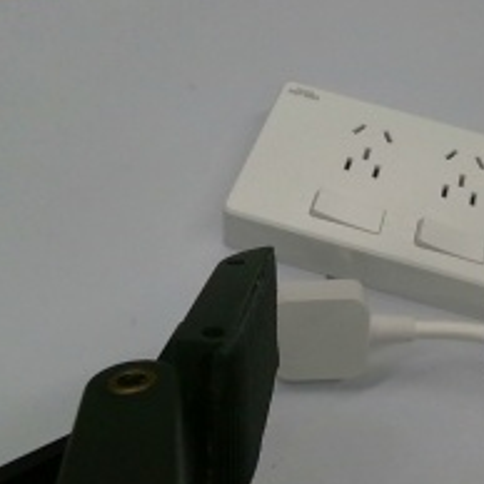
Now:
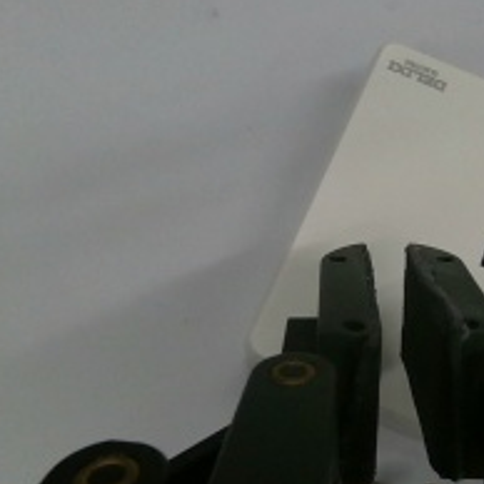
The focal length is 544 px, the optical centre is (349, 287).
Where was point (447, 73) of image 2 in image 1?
[320, 93]
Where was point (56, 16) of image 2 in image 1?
[103, 90]
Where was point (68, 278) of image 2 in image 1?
[117, 208]
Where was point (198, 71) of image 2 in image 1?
[185, 112]
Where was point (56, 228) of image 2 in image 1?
[108, 186]
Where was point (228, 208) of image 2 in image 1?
[207, 173]
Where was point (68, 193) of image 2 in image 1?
[115, 169]
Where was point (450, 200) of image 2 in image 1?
[326, 144]
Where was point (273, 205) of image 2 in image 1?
[232, 171]
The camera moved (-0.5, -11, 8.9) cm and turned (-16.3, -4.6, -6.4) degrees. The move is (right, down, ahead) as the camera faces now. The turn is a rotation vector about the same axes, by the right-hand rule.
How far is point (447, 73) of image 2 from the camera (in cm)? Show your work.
In image 1: (320, 93)
Lens distortion: small
With the camera's turn undone = (320, 93) rotated by (16.3, 4.6, 6.4) degrees = (398, -107)
Disparity in y = -107 - 73 = -180 px
Pixels from centre = -107 - 287 = -394 px
Depth = (focal length * move down - pixels from centre * move ahead) / disparity = (544 * (-11) - (-394) * 8.9) / (-180) = (-5984 - (-3506.6)) / (-180) = -2477.4 / (-180) = 13.8 cm
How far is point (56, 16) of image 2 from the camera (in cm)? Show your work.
In image 1: (103, 90)
Lens distortion: small
With the camera's turn undone = (103, 90) rotated by (16.3, 4.6, 6.4) degrees = (153, -129)
Disparity in y = -129 - 16 = -145 px
Pixels from centre = -129 - 287 = -416 px
Depth = (focal length * move down - pixels from centre * move ahead) / disparity = (544 * (-11) - (-416) * 8.9) / (-145) = (-5984 - (-3702.4)) / (-145) = -2281.6 / (-145) = 15.7 cm
